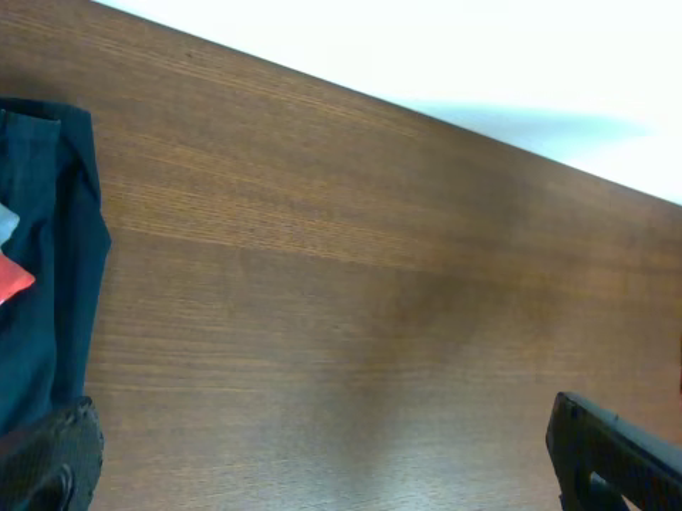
lateral correction for the dark navy garment at (x=16, y=142): 15.9 cm to the left
the dark navy garment at (x=16, y=142) offset from fingertips along pointing direction: 16.3 cm
wrist-cam vertical offset from the tool axis to the dark navy garment at (x=16, y=142): 2.2 cm up
